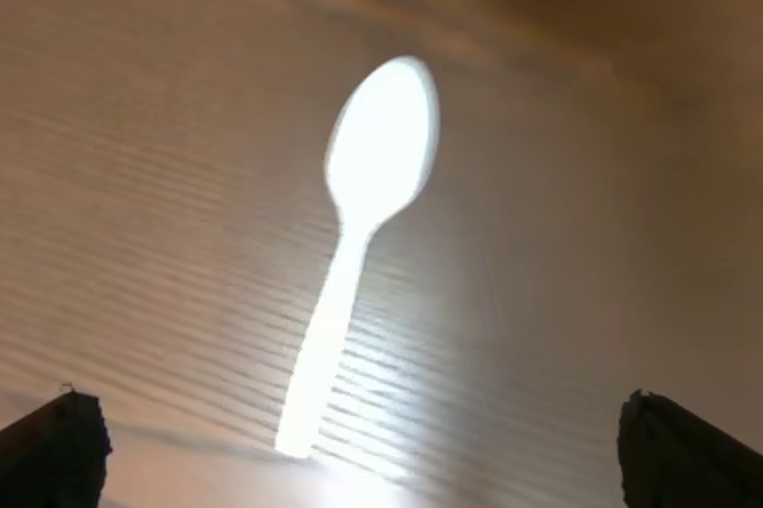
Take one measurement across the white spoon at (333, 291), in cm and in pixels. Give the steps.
Real size ≈ 17.0 cm
Edges: (281, 450), (412, 59)
Size in the image = sqrt((412 - 281)^2 + (450 - 59)^2) = 412 px
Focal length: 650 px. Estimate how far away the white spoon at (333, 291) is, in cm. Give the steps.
Depth = focal length * real size / size in the image = 650 * 17.0 / 412 = 26.8 cm
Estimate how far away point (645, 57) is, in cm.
23.3
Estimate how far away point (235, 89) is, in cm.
25.3
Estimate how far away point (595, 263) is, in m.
0.247
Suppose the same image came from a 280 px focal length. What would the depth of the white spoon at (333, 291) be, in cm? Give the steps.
Depth = focal length * real size / size in the image = 280 * 17.0 / 412 = 11.6 cm
